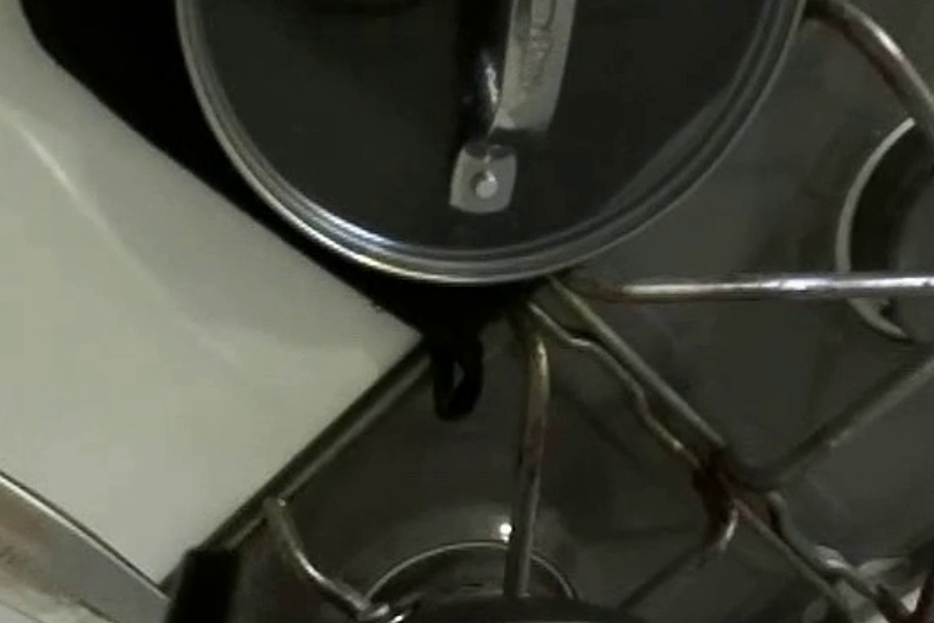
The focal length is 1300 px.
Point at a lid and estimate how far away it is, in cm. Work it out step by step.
Location: (471, 105)
Opposite edges: (184, 51), (782, 51)
Span in pixels = 782 - 184 = 598 px
Physical span ≈ 16.9 cm
Distance = focal length · physical span / span in pixels = 1300 · 16.9 / 598 = 36.7 cm
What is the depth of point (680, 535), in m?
0.464
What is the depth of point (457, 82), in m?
0.355
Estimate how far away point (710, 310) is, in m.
0.417
